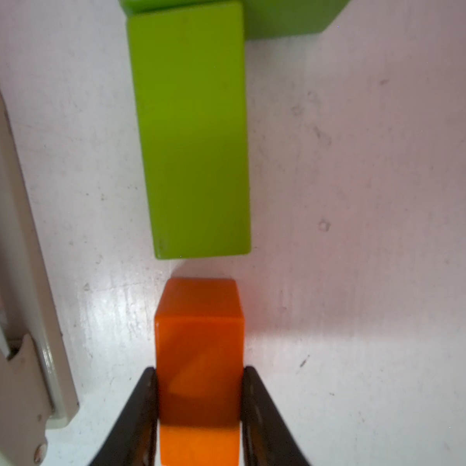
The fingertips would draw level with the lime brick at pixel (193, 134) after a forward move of 0.01m.
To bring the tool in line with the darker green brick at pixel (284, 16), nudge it right.
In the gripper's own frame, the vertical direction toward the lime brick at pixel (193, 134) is up.
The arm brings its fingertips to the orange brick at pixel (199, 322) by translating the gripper 0.00m left, 0.03m up and 0.00m back.
